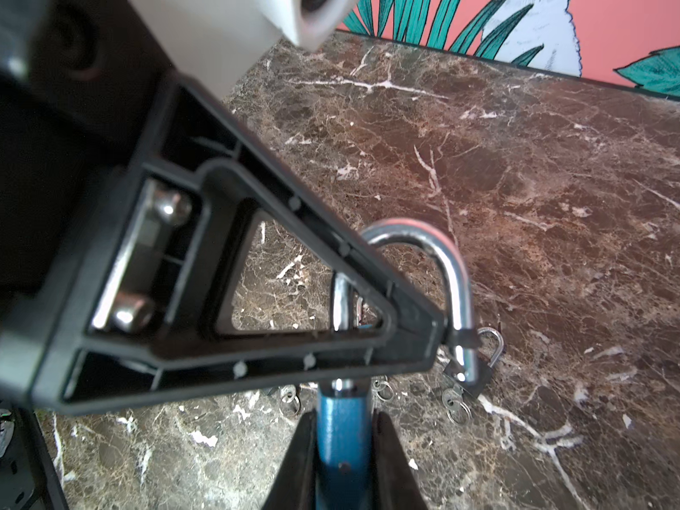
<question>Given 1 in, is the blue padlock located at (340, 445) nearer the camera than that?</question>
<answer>No</answer>
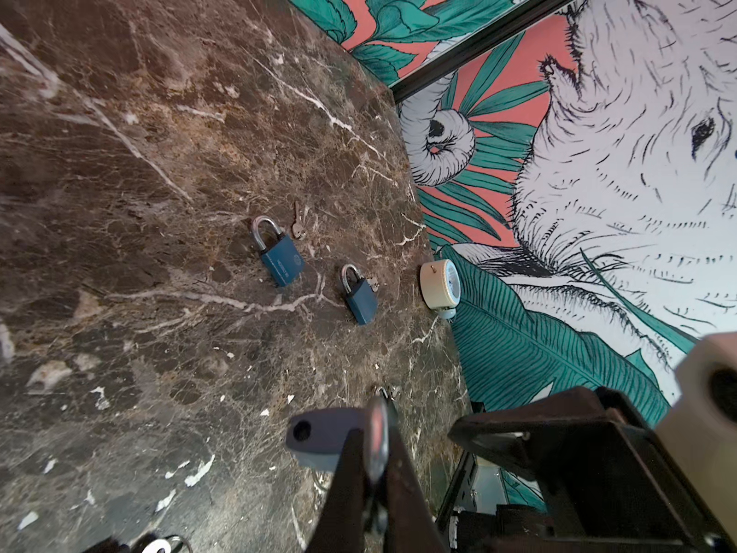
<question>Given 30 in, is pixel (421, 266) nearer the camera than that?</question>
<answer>Yes</answer>
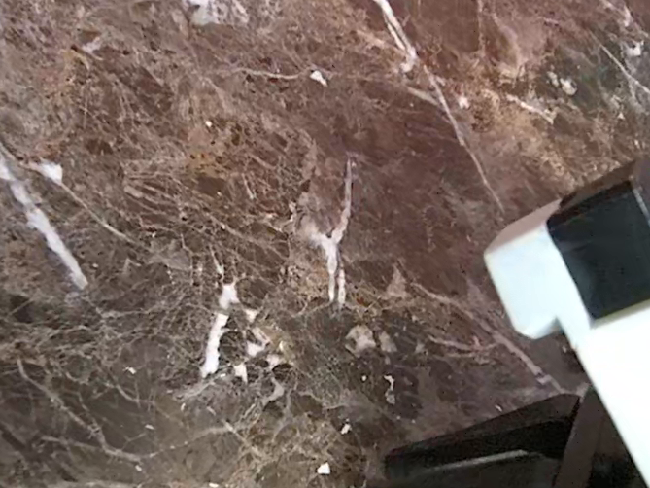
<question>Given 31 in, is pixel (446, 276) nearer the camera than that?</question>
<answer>Yes</answer>
